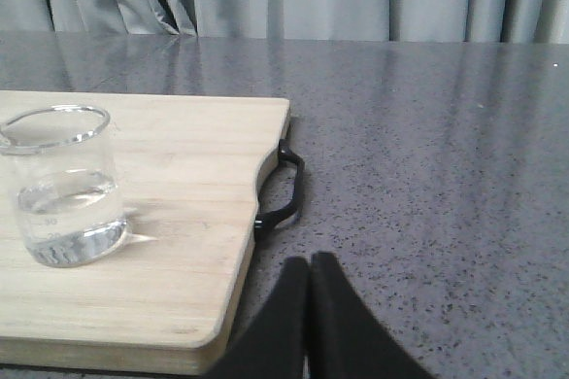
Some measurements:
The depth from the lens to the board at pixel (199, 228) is 9.5 inches.
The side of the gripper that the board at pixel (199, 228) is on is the left.
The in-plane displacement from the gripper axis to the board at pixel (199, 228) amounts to 2.3 inches left and 1.9 inches down.
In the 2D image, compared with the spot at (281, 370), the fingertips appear higher.
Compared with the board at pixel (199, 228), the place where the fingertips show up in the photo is lower.
